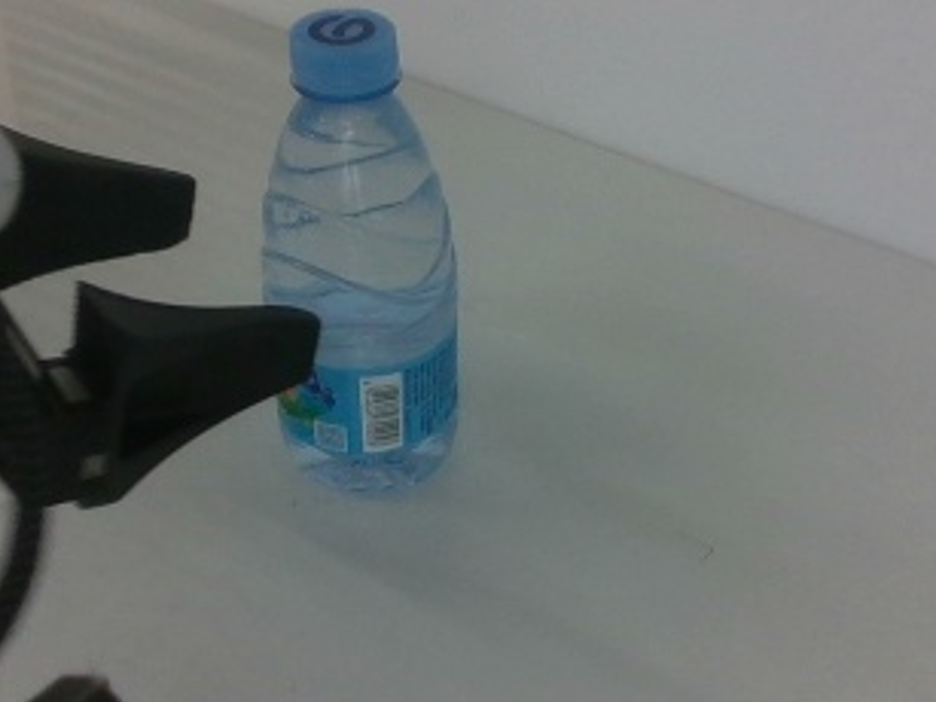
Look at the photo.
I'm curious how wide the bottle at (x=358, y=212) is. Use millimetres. Something like 58 millimetres.
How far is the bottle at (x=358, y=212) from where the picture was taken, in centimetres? 40.2 centimetres or so.
